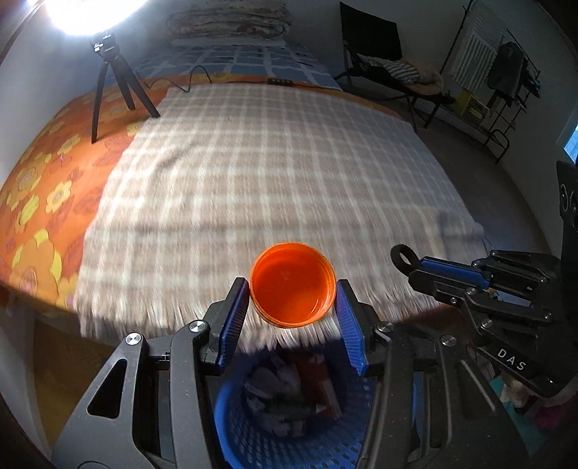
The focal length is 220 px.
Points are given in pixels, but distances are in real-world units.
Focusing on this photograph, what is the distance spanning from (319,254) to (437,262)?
8.8 centimetres

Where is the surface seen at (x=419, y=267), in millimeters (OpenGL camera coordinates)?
(90, -27, -135)

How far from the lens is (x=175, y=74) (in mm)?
554

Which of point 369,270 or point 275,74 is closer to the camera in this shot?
point 369,270

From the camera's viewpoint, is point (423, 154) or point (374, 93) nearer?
point (423, 154)

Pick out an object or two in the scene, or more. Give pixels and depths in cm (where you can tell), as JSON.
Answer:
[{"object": "blue basket", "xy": [253, 438]}, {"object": "orange cap", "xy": [292, 285], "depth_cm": 12.9}]

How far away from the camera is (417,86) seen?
83.6 centimetres

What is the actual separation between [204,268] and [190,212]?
6.9 cm

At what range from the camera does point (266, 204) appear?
259 mm

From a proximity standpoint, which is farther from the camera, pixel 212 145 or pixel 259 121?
pixel 259 121

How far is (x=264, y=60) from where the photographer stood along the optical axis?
0.754m

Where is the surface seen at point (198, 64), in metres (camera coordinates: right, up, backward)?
(-0.350, 0.635, -0.635)

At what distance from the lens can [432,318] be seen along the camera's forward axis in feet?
0.793

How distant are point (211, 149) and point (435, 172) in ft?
1.542

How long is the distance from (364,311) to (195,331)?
2.78 inches

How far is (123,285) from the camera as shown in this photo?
17.3 cm

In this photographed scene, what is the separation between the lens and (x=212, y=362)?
0.209 ft

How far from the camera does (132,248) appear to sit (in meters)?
0.195
